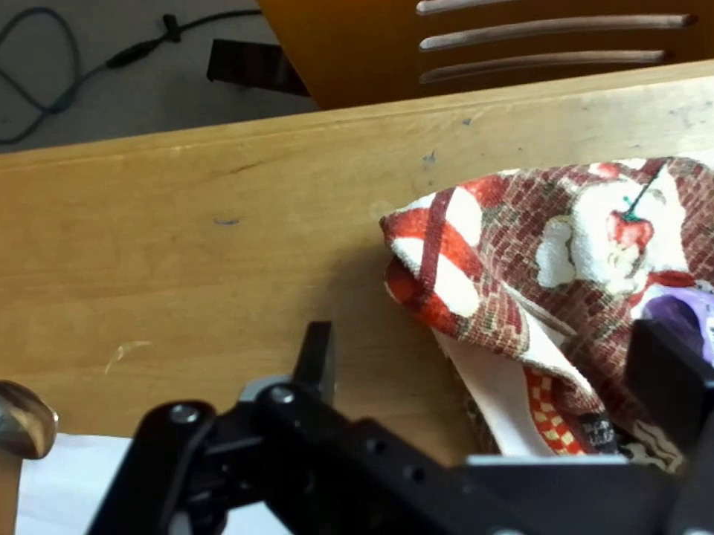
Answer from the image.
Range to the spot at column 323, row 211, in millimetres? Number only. 330
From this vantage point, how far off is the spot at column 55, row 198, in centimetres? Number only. 34.1
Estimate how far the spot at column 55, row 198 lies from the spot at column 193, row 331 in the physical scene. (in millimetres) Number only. 117
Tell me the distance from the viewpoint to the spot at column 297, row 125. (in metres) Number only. 0.334
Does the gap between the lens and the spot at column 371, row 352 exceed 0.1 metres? Yes
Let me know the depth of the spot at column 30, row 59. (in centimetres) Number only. 114.7
